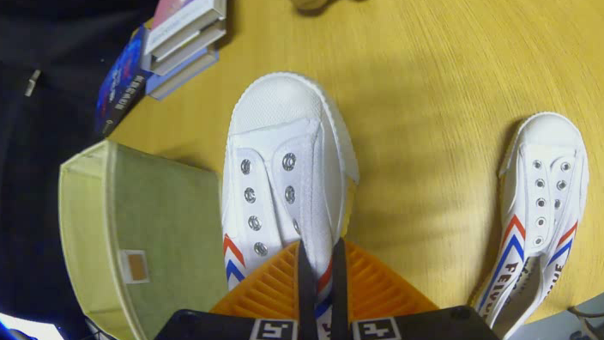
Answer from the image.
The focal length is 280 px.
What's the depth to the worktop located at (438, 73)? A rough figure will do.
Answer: 27 centimeters
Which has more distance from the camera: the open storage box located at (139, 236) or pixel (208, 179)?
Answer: Pixel (208, 179)
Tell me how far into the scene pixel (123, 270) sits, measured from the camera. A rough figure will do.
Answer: 21 centimeters
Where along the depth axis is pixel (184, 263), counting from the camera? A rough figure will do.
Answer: 29 centimeters
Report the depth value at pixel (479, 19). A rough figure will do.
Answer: 24 centimeters
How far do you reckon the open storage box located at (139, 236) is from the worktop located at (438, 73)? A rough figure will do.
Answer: 38 centimeters
